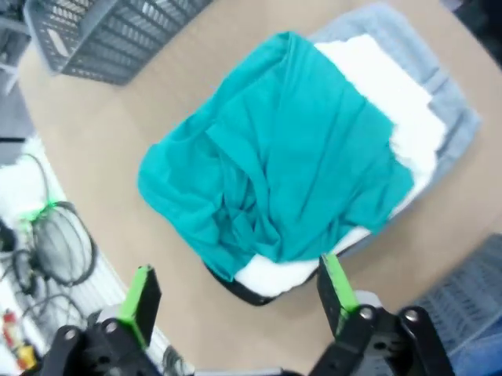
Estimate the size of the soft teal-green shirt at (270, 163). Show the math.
Real size ≈ 18.3 cm
Edges: (210, 99), (340, 238)
Apparent size = sqrt((340 - 210)^2 + (238 - 99)^2) = 190 px
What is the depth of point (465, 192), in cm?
26.2
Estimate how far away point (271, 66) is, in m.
0.246
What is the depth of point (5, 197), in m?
0.495
